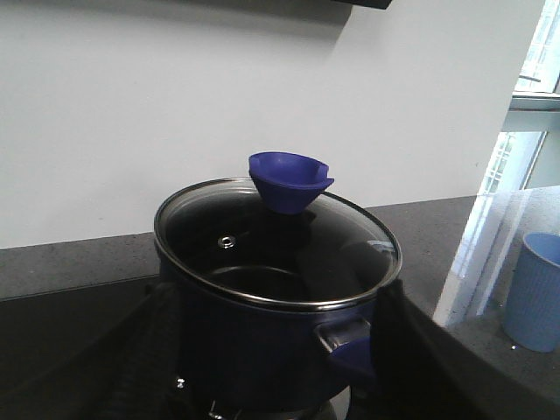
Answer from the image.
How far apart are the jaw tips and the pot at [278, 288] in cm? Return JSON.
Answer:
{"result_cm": 12.6}
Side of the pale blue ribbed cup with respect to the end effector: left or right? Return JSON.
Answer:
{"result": "right"}
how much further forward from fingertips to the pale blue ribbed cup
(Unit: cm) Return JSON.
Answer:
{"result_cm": 27.5}
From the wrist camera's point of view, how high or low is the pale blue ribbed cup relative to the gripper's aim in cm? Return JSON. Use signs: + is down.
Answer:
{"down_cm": 20.9}
